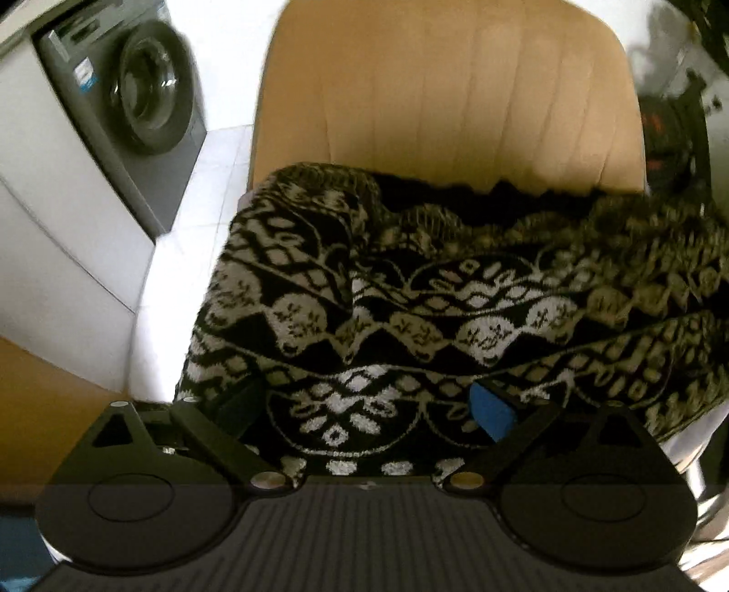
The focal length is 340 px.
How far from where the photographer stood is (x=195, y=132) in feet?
3.460

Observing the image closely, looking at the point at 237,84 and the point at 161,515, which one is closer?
the point at 161,515

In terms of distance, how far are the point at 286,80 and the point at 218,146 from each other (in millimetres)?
1117

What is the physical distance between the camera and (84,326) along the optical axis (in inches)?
23.75

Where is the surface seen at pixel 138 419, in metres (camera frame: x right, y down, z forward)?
(-0.063, 0.033, 0.072)

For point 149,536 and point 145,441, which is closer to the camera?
point 149,536

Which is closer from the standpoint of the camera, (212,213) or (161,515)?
(161,515)

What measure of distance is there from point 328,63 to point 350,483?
0.300 metres

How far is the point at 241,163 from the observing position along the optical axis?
109.8cm

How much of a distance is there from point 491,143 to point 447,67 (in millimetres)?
90

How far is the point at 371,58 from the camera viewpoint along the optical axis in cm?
24.1

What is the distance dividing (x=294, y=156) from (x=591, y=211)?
0.877 feet

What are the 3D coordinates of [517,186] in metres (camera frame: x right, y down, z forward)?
(0.160, -0.121, 0.332)

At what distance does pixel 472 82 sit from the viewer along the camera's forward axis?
0.845ft

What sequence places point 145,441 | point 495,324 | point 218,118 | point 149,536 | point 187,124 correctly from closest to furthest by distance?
point 149,536 → point 145,441 → point 495,324 → point 187,124 → point 218,118

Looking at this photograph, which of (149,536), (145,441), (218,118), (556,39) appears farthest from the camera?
(218,118)

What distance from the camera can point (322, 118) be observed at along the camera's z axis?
0.269 metres

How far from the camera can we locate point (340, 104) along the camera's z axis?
0.867 ft

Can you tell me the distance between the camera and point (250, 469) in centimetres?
6.3

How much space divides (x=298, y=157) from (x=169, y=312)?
79.5 centimetres

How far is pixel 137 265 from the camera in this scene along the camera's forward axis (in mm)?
848

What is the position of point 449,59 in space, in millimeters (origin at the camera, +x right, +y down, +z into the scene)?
(71, -213, 243)

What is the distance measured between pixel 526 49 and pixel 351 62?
0.548ft
